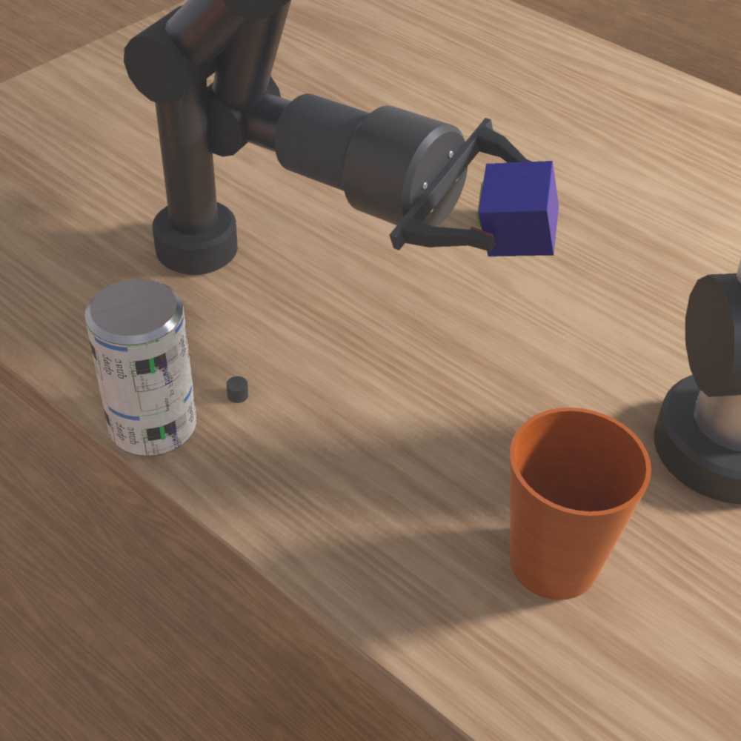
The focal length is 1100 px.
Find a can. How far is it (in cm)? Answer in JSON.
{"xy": [142, 365], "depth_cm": 74.3}
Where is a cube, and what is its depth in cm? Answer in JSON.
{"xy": [520, 208], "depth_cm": 74.3}
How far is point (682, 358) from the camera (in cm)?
90.5
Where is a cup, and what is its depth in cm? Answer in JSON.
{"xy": [576, 479], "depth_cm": 74.4}
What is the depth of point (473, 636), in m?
0.71
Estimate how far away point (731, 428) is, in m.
0.78
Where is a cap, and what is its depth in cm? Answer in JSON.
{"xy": [237, 389], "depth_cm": 84.6}
